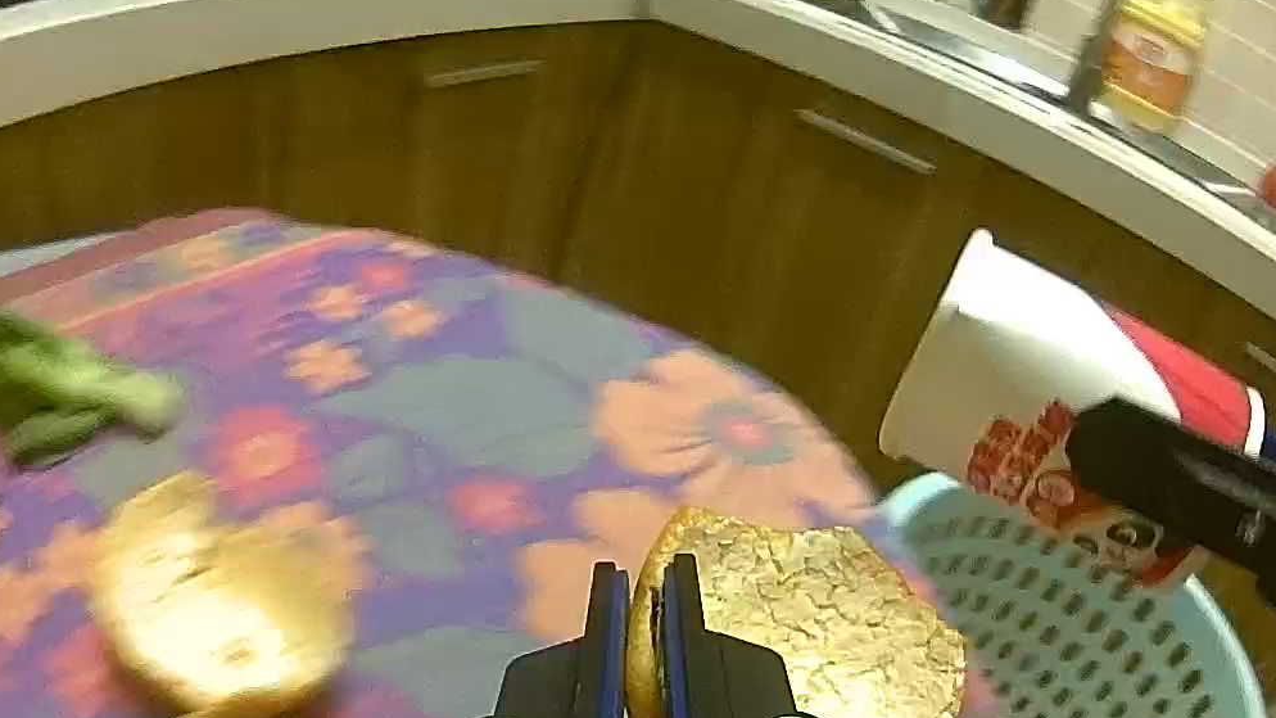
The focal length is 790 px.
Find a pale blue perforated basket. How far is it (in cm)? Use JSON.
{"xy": [1131, 691], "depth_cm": 42.2}
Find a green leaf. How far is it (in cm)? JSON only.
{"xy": [489, 412], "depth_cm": 30.4}
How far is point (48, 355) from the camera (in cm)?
23.5
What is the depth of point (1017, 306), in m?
0.134
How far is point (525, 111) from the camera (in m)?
0.713
